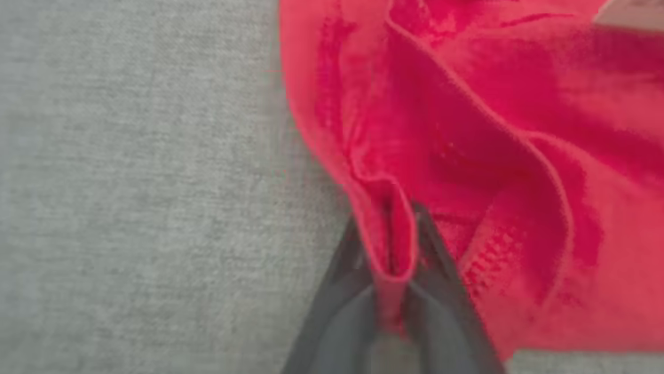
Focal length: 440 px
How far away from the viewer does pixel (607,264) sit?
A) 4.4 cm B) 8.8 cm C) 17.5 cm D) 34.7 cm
B

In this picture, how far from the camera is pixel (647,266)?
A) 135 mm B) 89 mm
B

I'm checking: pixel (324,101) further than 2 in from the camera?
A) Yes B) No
A

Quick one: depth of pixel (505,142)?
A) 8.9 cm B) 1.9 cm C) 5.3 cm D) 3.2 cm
A

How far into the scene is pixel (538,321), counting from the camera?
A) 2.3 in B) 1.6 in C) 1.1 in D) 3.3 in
D

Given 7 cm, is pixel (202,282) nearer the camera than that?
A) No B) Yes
A

